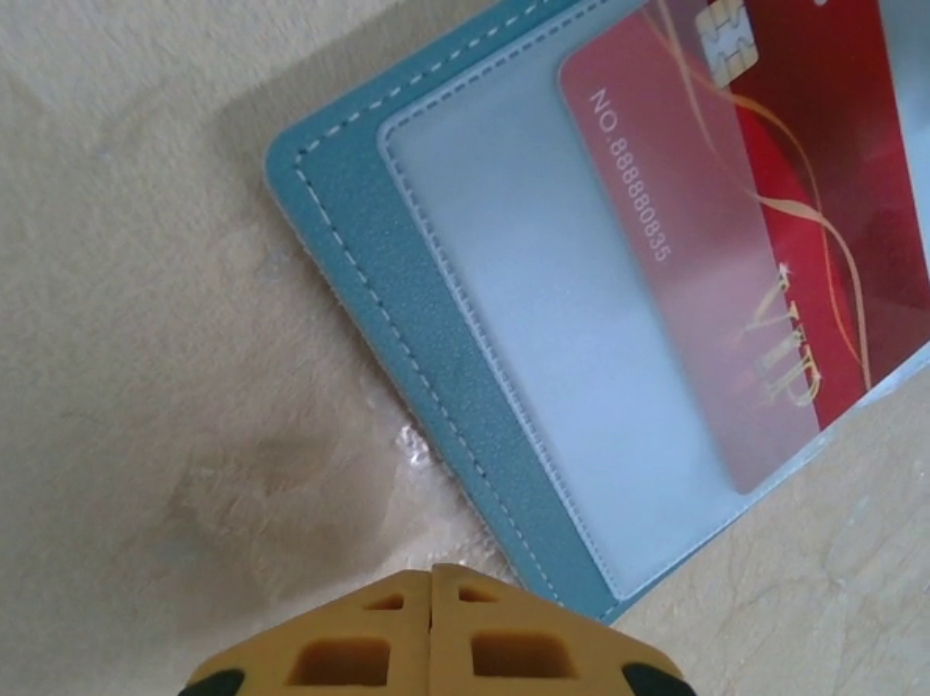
### In this photo, which way should my eyes move to go from the red credit card located at (761, 207) to the teal wallet located at (445, 196), left or right?
A: right
B: left
B

### If the red credit card located at (761, 207) slid straight away from the gripper, which way would it move across this image, left or right?
A: left
B: right
B

